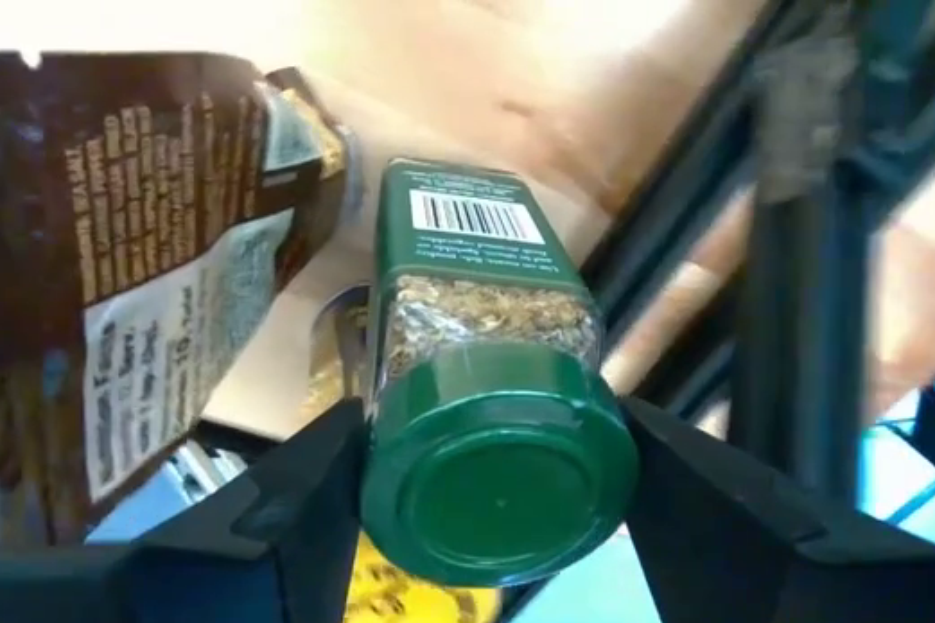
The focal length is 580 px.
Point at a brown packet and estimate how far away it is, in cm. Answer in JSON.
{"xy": [140, 270], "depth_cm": 9.0}
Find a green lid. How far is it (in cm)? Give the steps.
Location: (489, 359)
Opposite edges: (368, 465), (636, 465)
Size in the image = 636 − 368 = 268 px
Actual size ≈ 4.2 cm
Distance = focal length × actual size ÷ size in the image = 580 × 4.2 ÷ 268 = 9.1 cm
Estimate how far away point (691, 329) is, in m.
0.227
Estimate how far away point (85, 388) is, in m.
0.087
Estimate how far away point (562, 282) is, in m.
0.113
